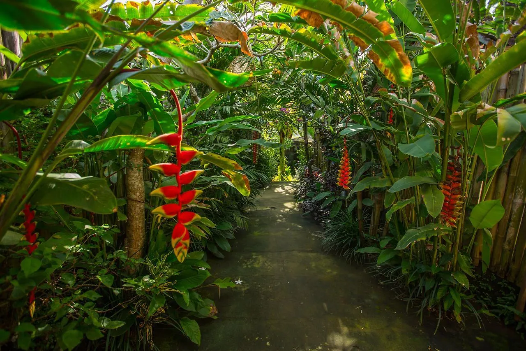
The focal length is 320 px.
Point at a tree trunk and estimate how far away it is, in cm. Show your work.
Pixel: (135, 204)
Endpoints: (135, 148), (135, 257)
Size in pixels = 257 - 148 = 109 px
True size ~ 75.4 cm
Depth = focal length * true size / size in pixels = 320 * 75.4 / 109 = 221.4 cm
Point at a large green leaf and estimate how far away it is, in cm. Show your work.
Pixel: (194, 66)
Endpoints: (134, 36), (239, 86)
Size in pixels = sqrt((239 - 134)**2 + (86 - 36)**2) = 116 px
True size ~ 38.7 cm
Depth = focal length * true size / size in pixels = 320 * 38.7 / 116 = 106.8 cm
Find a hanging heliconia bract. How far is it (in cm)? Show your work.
Pixel: (176, 189)
Endpoints: (171, 90), (181, 261)
Size in pixels = sqrt((181 - 171)**2 + (261 - 90)**2) = 171 px
True size ~ 60.2 cm
Depth = focal length * true size / size in pixels = 320 * 60.2 / 171 = 112.7 cm
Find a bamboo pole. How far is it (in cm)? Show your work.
Pixel: (507, 212)
Endpoints: (493, 270), (518, 150)
Size in pixels = sqrt((518 - 493)**2 + (270 - 150)**2) = 123 px
True size ~ 101.6 cm
Depth = focal length * true size / size in pixels = 320 * 101.6 / 123 = 264.3 cm
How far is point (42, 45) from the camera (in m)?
1.30
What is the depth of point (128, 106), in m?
2.00
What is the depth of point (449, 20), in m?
1.96
